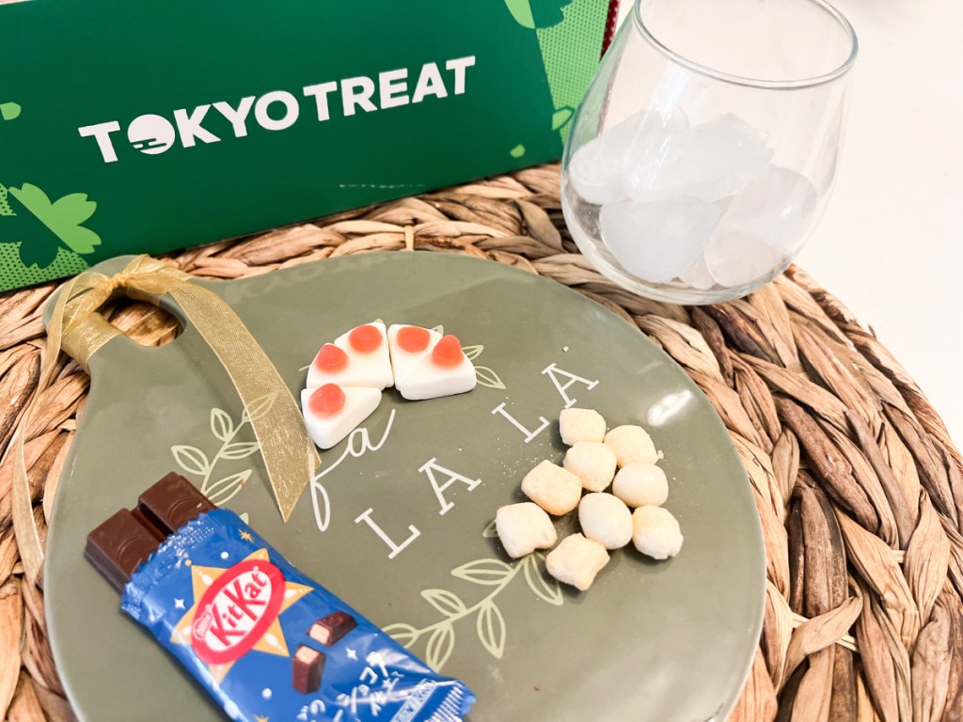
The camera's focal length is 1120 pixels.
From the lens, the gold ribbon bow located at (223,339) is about 13.0 in away.
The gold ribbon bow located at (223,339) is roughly 3.0 in across.
